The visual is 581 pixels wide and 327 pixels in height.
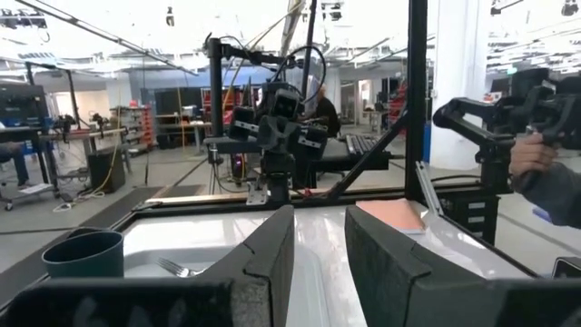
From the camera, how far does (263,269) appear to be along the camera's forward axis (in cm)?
6.1

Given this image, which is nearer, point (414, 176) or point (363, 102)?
point (414, 176)

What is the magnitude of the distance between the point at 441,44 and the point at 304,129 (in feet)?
10.546

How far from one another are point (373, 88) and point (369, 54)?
0.485 metres

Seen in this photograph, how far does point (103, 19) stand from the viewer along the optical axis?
400.0 centimetres

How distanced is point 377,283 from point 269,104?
0.517 metres

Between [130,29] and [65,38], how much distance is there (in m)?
0.917

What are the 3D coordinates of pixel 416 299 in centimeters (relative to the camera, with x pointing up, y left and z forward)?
(-2.6, -2.4, 5.6)

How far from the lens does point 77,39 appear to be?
4.108m

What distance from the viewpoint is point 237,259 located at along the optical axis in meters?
0.066

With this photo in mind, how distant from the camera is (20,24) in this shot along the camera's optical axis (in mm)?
3961

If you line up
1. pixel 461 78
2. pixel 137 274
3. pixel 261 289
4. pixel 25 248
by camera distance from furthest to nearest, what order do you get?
pixel 461 78 > pixel 25 248 > pixel 137 274 > pixel 261 289

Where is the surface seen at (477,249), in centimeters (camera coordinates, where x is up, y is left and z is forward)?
(-13.3, -29.6, 46.8)

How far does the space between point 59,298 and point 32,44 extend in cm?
565.6

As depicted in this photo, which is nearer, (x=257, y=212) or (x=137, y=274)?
(x=137, y=274)

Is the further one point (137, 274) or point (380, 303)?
point (137, 274)

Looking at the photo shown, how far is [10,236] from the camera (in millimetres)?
2159

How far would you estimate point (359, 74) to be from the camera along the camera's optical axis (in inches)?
169.74

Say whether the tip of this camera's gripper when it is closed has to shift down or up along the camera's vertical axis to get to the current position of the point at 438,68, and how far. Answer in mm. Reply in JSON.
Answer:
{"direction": "up", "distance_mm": 1080}

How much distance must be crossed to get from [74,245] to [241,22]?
436.7 centimetres

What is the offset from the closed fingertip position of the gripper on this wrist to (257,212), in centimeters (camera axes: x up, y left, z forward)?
(-8.3, 9.0, 54.7)

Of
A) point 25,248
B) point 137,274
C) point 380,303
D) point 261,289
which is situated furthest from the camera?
point 25,248

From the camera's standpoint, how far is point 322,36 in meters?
4.127

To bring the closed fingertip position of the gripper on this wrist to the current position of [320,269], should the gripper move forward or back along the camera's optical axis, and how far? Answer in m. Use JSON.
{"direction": "forward", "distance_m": 0.320}

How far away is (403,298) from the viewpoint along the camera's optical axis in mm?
61

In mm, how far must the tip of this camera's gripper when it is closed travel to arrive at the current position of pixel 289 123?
442

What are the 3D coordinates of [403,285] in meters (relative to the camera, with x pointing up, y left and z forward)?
(-0.025, -0.023, 0.061)
